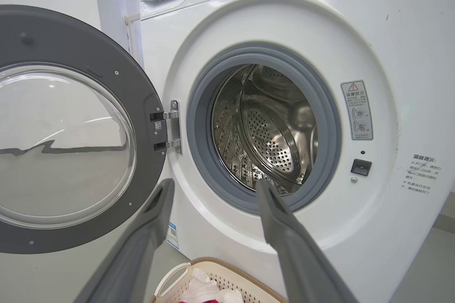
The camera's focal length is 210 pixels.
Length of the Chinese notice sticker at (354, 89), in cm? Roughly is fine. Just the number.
9
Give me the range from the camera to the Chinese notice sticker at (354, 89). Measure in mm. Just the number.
287
